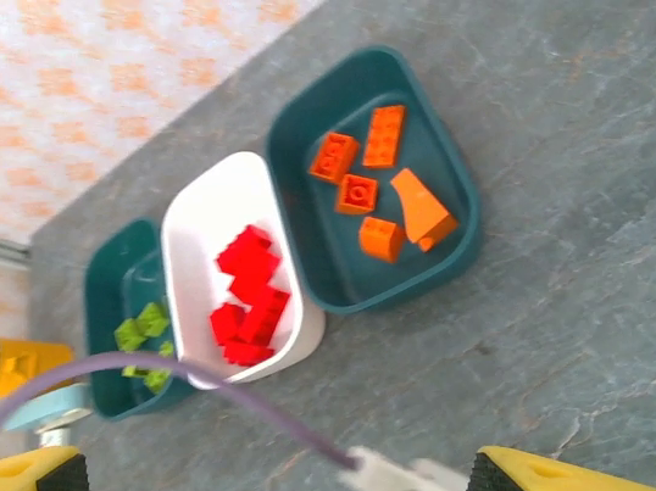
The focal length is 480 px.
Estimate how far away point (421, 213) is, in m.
0.415
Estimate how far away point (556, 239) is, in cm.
37.7
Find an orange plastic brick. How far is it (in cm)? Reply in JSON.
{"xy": [385, 128], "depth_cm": 48.0}
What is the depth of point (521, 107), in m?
0.417
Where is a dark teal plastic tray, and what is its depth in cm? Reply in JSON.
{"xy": [345, 280], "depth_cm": 48.0}
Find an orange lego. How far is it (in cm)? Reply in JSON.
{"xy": [337, 152], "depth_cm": 49.9}
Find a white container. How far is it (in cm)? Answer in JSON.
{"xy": [231, 197], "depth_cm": 59.0}
